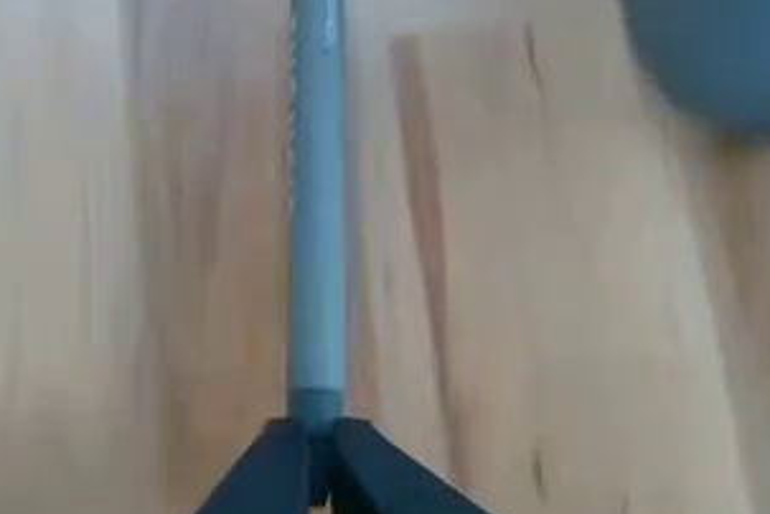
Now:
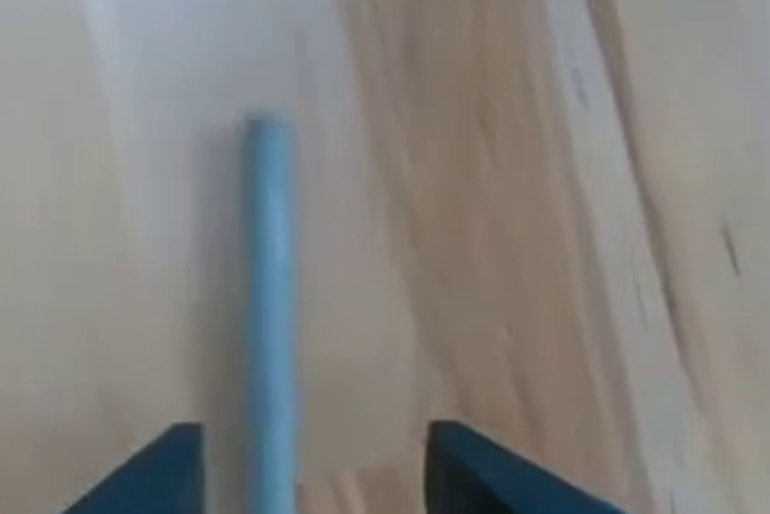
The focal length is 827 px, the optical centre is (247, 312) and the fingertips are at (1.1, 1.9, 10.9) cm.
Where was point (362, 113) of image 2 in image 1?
[140, 273]
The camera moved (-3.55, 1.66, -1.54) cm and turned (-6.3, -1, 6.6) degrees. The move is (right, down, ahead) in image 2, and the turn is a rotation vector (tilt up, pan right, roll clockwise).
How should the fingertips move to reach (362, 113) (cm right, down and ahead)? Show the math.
Match in image 1: (140, 273)
Lens distortion: small
Corrected for the turn = (140, 273) rotated by (6.3, 1, -6.6) degrees = (145, 193)
Shift in x = 145 - 362 = -217 px
Pixels from centre = 145 - 247 = -102 px
Depth = (focal length * move right - pixels from centre * move ahead) / shift = (827 * (-3.55) - (-102) * (-1.54)) / (-217) = (-2935.85 - 157.08) / (-217) = -3092.93 / (-217) = 14.3 cm
Right of the camera = (x - centre x) * depth / focal length = (362 - 247) * 14.3 / 827 = 2.0 cm
Down from the camera = (y - centre y) * depth / focal length = (113 - 312) * 14.3 / 827 = -3.4 cm
Offset = (right, down, depth) - fingertips = (2.0, -3.4, 14.3) - (1.1, 1.9, 10.9) = (0.9, -5.3, 3.4) cm
Would closing now pinch that exact spot? no
